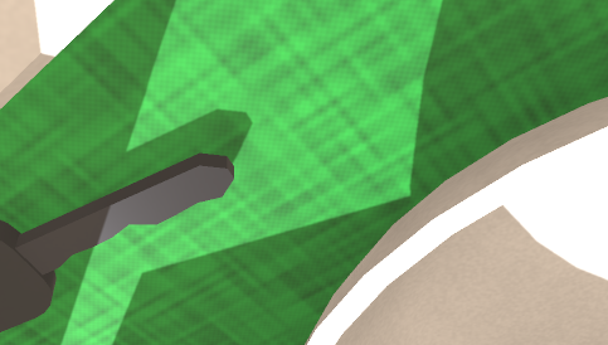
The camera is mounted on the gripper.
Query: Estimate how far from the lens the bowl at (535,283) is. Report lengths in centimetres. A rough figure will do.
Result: 11 centimetres.
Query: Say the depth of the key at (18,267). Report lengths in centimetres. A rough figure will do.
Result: Close to 10 centimetres.
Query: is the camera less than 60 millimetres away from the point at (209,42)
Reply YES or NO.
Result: NO
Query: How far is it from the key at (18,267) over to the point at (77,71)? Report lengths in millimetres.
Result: About 34 millimetres apart.
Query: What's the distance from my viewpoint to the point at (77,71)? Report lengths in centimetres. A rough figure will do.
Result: That's 8 centimetres.
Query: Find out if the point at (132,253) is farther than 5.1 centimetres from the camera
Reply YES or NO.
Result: YES
